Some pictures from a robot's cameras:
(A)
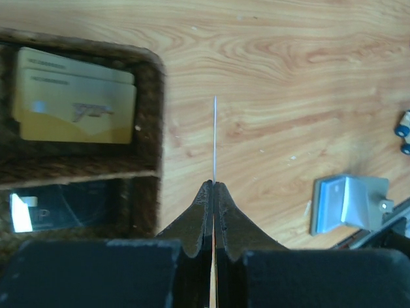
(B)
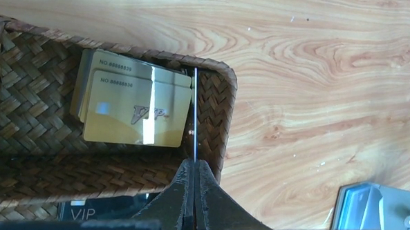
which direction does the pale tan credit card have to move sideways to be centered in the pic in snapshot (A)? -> Right
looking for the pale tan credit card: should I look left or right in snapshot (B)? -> Left
